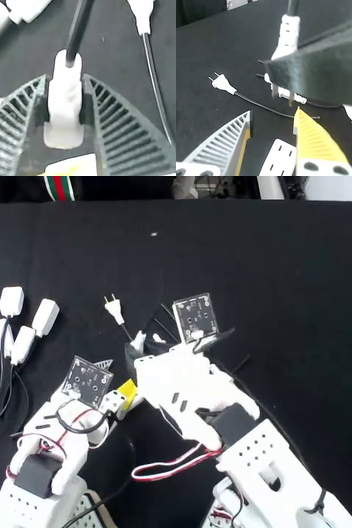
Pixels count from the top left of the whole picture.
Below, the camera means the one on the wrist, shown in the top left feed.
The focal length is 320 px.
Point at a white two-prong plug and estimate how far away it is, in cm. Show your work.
Location: (63, 114)
Endpoints: (47, 99), (82, 99)
Apparent size = 82 − 47 = 35 px
Physical size ≈ 1.3 cm
Distance from the camera = focal length × physical size / apparent size = 320 × 1.3 / 35 = 11.9 cm
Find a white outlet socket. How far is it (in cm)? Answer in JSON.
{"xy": [73, 174], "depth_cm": 13.3}
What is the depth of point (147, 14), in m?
0.270
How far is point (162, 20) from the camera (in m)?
0.266
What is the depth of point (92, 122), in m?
0.107
